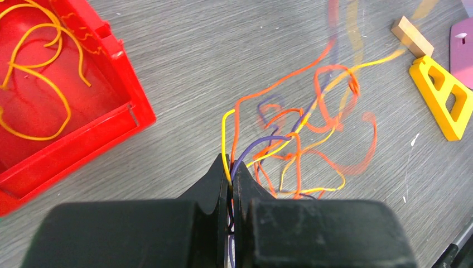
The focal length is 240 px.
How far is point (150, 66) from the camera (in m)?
0.234
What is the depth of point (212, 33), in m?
0.262
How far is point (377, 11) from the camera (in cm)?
36.3
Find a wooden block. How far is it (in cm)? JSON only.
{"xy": [404, 30], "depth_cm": 35.8}
